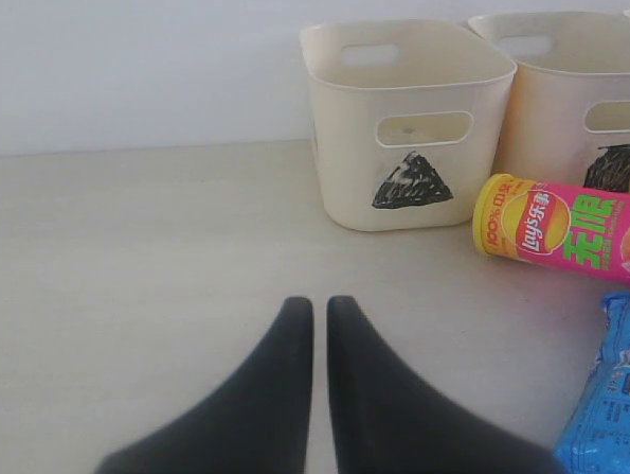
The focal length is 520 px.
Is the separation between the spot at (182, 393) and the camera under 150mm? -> Nope
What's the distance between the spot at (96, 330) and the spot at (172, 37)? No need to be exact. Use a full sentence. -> The vector from the spot at (96, 330) to the spot at (172, 37) has a length of 366mm.
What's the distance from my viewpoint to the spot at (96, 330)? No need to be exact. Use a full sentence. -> The spot at (96, 330) appears at a camera distance of 398mm.
